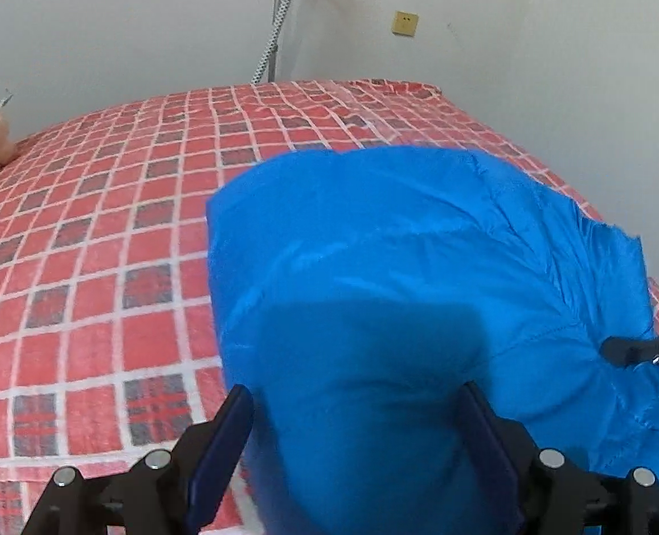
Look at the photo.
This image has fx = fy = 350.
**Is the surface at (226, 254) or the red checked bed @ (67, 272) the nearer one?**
the surface at (226, 254)

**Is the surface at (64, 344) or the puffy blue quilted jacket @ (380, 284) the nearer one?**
the puffy blue quilted jacket @ (380, 284)

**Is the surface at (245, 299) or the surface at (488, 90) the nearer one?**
the surface at (245, 299)

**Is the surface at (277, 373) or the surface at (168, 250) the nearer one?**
the surface at (277, 373)

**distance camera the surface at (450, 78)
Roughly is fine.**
122 centimetres

